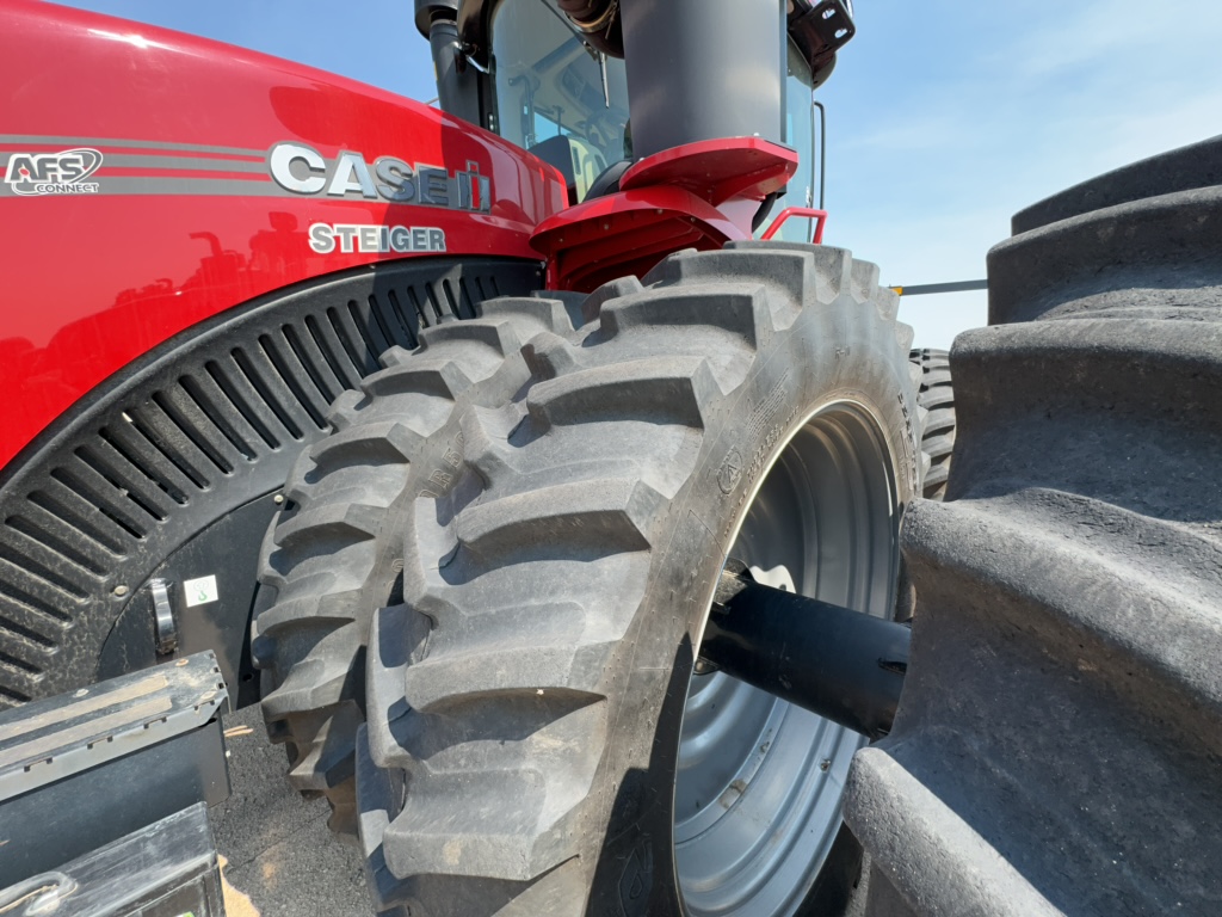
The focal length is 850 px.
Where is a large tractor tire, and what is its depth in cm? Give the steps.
Position in the image: (351, 521)
Endpoints: (292, 781), (491, 301)
Span in pixels = √((491 - 292)² + (781 - 301)²) = 520 px
Real span ≈ 137.7 cm
Distance = focal length · real span / span in pixels = 850 · 137.7 / 520 = 225.1 cm
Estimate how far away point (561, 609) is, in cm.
161.3
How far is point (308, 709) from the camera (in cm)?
209.9
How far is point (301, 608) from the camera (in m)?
2.14
